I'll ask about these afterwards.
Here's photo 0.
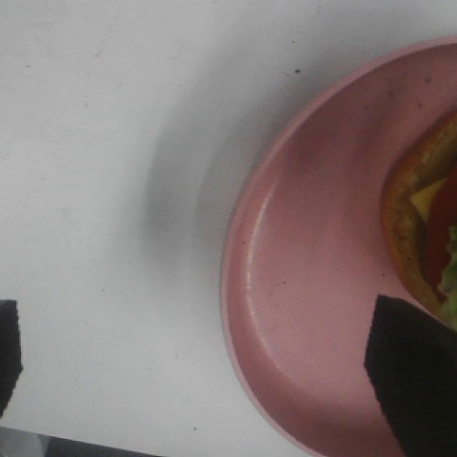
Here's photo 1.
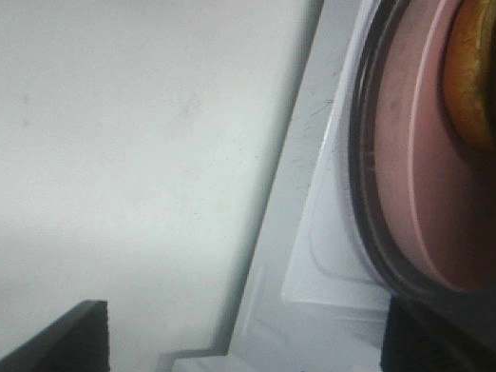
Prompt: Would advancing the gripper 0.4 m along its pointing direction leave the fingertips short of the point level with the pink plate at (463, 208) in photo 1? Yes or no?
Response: no

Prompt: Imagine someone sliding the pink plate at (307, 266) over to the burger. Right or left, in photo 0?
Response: right

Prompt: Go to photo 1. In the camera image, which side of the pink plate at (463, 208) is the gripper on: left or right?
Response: left

